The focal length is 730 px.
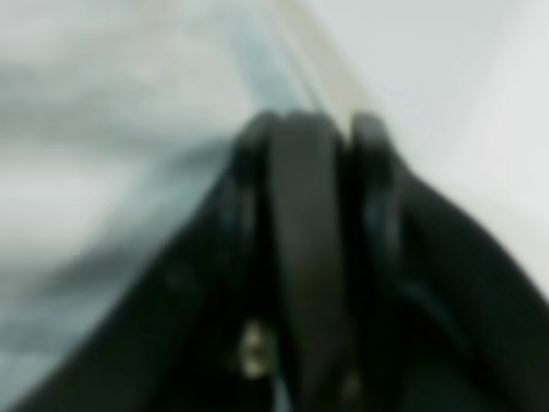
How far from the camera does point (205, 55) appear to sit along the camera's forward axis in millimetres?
124

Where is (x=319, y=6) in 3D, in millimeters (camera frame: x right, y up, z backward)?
(9, 37, -135)

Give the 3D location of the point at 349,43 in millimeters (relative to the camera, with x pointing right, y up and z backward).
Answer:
(14, 30, -134)

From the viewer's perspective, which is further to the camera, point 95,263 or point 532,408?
point 95,263

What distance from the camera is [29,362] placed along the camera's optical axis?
121mm

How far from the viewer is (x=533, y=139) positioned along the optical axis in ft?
0.421

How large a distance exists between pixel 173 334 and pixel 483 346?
1.23 inches

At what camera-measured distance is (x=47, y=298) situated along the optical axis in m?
0.121

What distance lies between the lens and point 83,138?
125 mm

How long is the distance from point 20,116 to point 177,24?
3.0 cm

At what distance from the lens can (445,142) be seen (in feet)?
0.424

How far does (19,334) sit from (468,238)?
0.245ft

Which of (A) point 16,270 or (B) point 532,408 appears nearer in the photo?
(B) point 532,408

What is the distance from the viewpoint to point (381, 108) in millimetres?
131

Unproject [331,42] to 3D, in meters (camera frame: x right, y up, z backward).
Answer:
(0.011, 0.030, -0.133)

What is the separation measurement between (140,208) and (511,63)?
0.071 m

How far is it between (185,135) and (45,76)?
0.96 inches

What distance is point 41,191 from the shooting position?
0.406ft

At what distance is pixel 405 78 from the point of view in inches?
5.19

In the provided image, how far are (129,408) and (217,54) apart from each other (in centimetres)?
7.3
